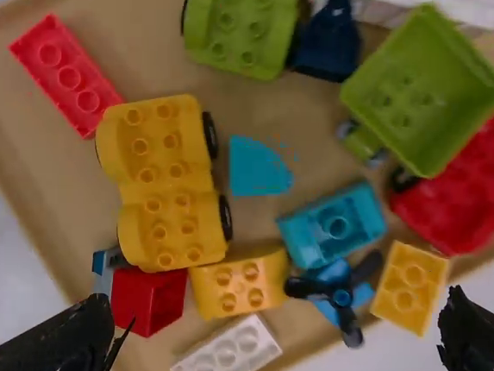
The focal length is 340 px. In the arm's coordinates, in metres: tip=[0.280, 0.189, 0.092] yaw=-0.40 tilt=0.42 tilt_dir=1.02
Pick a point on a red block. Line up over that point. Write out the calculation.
Red block: at (66, 76)
Going straight down, the gripper lands at: (262, 238)
Error right in the picture ≈ -0.114 m
Error up in the picture ≈ 0.100 m
Picture right, in the arm's axes = (cos(yaw), sin(yaw)) = (cos(-0.40), sin(-0.40)) = (0.921, -0.389)
Picture up, in the arm's axes = (-sin(yaw), cos(yaw)) = (0.389, 0.921)
Move = error right · picture right + error up · picture up = -0.114 · (0.921, -0.389) + 0.100 · (0.389, 0.921) = (-0.066, 0.136) m
New position = tip + move = (0.280, 0.189) + (-0.066, 0.136) = (0.214, 0.325) m
Distance to move = √((-0.066)² + 0.136²) = 0.151 m
Lined up before moving (within 0.02 m)? 0.151 ≥ 0.02, so no
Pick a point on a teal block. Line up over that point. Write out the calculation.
Teal block: at (333, 226)
Going straight down, the gripper lands at: (262, 238)
Error right in the picture ≈ 0.041 m
Error up in the picture ≈ 0.010 m
Picture right, in the arm's axes = (cos(yaw), sin(yaw)) = (cos(-0.40), sin(-0.40)) = (0.921, -0.389)
Picture up, in the arm's axes = (-sin(yaw), cos(yaw)) = (0.389, 0.921)
Move = error right · picture right + error up · picture up = 0.041 · (0.921, -0.389) + 0.010 · (0.389, 0.921) = (0.042, -0.007) m
New position = tip + move = (0.280, 0.189) + (0.042, -0.007) = (0.322, 0.182) m
Distance to move = √(0.042² + (-0.007)²) = 0.043 m
Lined up before moving (within 0.02 m)? 0.043 ≥ 0.02, so no
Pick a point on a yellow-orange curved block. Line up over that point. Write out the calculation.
Yellow-orange curved block: at (240, 284)
Going straight down, the gripper lands at: (262, 238)
Error right in the picture ≈ -0.014 m
Error up in the picture ≈ -0.024 m
Picture right, in the arm's axes = (cos(yaw), sin(yaw)) = (cos(-0.40), sin(-0.40)) = (0.921, -0.389)
Picture up, in the arm's axes = (-sin(yaw), cos(yaw)) = (0.389, 0.921)
Move = error right · picture right + error up · picture up = -0.014 · (0.921, -0.389) + (-0.024) · (0.389, 0.921) = (-0.022, -0.017) m
New position = tip + move = (0.280, 0.189) + (-0.022, -0.017) = (0.258, 0.172) m
Distance to move = √((-0.022)² + (-0.017)²) = 0.028 m
Lined up before moving (within 0.02 m)? 0.028 ≥ 0.02, so no
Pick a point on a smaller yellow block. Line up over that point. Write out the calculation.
Smaller yellow block: at (410, 289)
Going straight down, the gripper lands at: (262, 238)
Error right in the picture ≈ 0.087 m
Error up in the picture ≈ -0.027 m
Picture right, in the arm's axes = (cos(yaw), sin(yaw)) = (cos(-0.40), sin(-0.40)) = (0.921, -0.389)
Picture up, in the arm's axes = (-sin(yaw), cos(yaw)) = (0.389, 0.921)
Move = error right · picture right + error up · picture up = 0.087 · (0.921, -0.389) + (-0.027) · (0.389, 0.921) = (0.070, -0.059) m
New position = tip + move = (0.280, 0.189) + (0.070, -0.059) = (0.350, 0.130) m
Distance to move = √(0.070² + (-0.059)²) = 0.092 m
Lined up before moving (within 0.02 m)? 0.092 ≥ 0.02, so no
